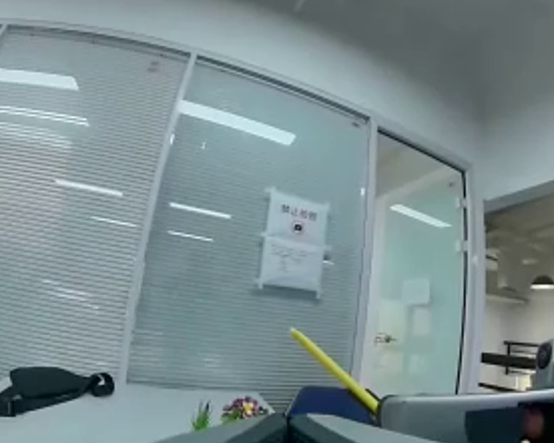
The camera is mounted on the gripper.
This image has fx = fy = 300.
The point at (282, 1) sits 1.81 metres from the camera.
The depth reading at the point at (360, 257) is 1.55 metres.
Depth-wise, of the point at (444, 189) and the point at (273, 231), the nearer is the point at (273, 231).
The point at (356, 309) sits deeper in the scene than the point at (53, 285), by 0.43 metres.
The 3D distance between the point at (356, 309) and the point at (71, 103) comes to 1.71 metres.
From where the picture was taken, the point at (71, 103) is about 1.24 metres away.
